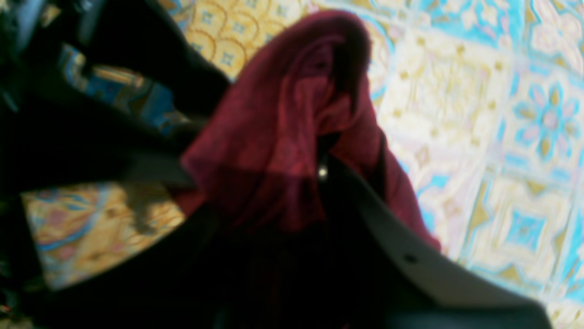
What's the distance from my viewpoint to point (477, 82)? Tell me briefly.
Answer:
Looks like 205 mm.
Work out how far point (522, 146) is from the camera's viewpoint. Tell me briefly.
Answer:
Maybe 199 mm.
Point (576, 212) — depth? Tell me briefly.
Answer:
It's roughly 193 mm from the lens.
